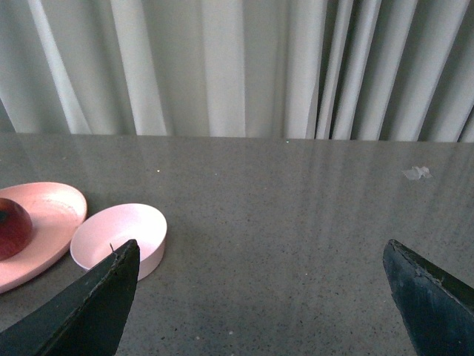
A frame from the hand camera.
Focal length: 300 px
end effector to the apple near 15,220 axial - 0.24 m.
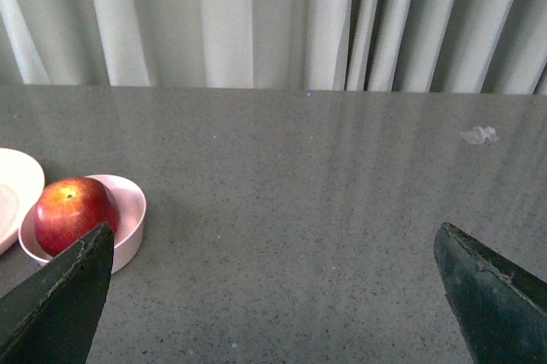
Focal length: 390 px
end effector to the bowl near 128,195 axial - 0.27 m.
